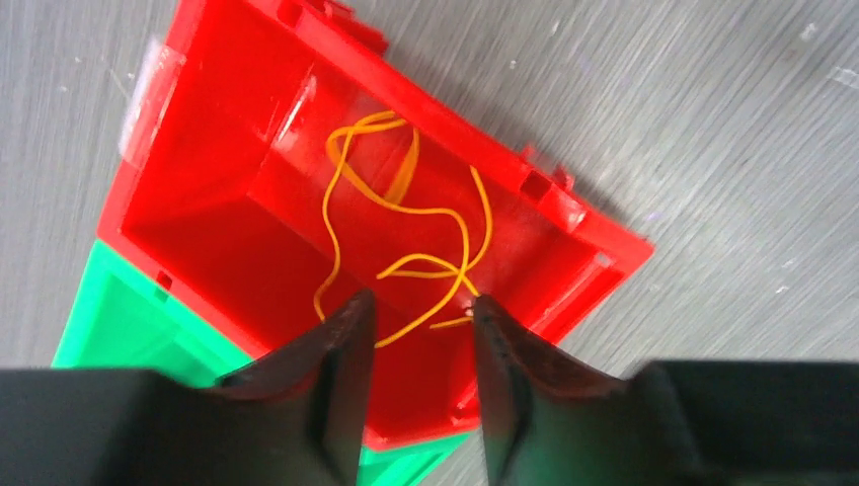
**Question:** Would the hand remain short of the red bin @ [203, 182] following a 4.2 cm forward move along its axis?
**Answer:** Yep

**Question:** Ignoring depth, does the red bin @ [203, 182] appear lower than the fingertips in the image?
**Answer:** Nope.

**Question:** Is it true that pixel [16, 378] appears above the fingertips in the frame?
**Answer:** Nope.

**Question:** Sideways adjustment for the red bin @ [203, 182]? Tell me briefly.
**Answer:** My estimate is 9.8 cm to the left.

